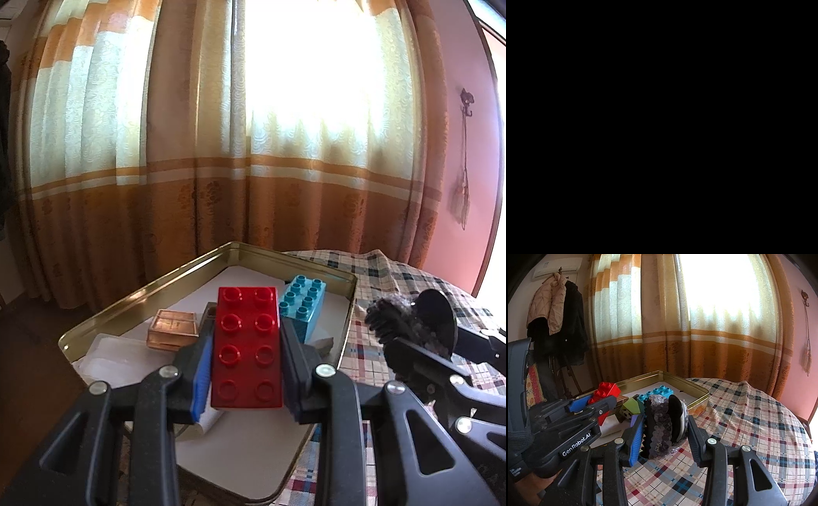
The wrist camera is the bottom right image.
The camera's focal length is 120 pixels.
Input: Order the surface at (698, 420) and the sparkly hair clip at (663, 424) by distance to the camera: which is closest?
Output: the sparkly hair clip at (663, 424)
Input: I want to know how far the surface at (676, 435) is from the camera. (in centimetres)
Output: I'd estimate 9.5 centimetres.
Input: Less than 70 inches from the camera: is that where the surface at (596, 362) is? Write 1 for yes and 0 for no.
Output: 1
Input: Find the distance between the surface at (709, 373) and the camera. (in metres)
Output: About 0.686 metres.
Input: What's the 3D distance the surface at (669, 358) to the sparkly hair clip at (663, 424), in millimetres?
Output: roughly 723 millimetres
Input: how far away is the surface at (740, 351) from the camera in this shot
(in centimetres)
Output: It's about 51.8 centimetres away.
